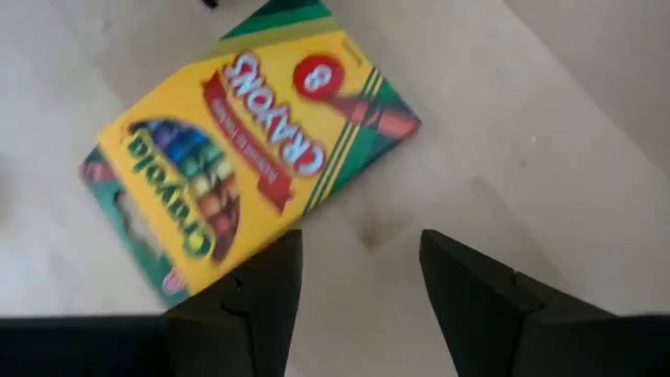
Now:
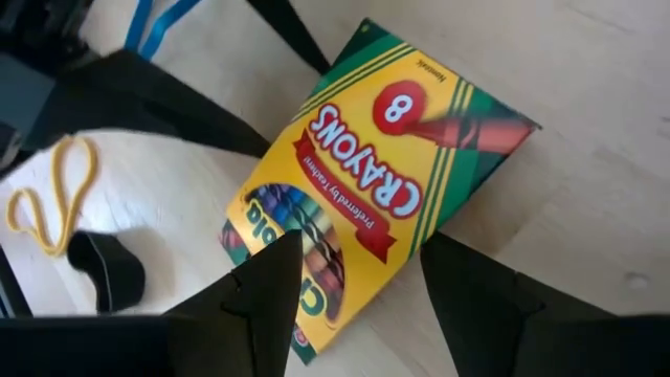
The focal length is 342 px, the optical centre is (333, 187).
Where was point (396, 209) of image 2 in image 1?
[300, 169]
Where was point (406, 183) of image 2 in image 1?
[313, 147]
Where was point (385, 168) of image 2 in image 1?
[297, 129]
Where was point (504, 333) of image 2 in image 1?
on the gripper
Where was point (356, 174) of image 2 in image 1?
[267, 128]
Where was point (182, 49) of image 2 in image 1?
out of view
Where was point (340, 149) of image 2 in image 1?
[255, 101]
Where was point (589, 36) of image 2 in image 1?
[491, 68]
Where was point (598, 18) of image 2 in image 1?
[500, 56]
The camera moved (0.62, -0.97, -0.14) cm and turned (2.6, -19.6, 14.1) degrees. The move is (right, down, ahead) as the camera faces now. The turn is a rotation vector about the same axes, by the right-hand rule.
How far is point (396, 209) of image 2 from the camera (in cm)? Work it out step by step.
In image 1: (300, 169)
Lens distortion: small
Corrected for the turn = (300, 169) rotated by (-2.6, 19.6, -14.1) degrees = (416, 178)
Shift in y = 178 − 209 = -31 px
Pixels from centre = 178 − 187 = -9 px
Depth = (focal length × move down − pixels from centre × move ahead) / shift = (342 × (-0.97) − (-9) × (-0.14)) / (-31) = (-331.74 − 1.26) / (-31) = -333 / (-31) = 10.7 cm
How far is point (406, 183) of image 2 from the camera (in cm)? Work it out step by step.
In image 1: (313, 147)
Lens distortion: small
Corrected for the turn = (313, 147) rotated by (-2.6, 19.6, -14.1) degrees = (424, 153)
Shift in y = 153 − 183 = -30 px
Pixels from centre = 153 − 187 = -34 px
Depth = (focal length × move down − pixels from centre × move ahead) / shift = (342 × (-0.97) − (-34) × (-0.14)) / (-30) = (-331.74 − 4.76) / (-30) = -336.5 / (-30) = 11.2 cm
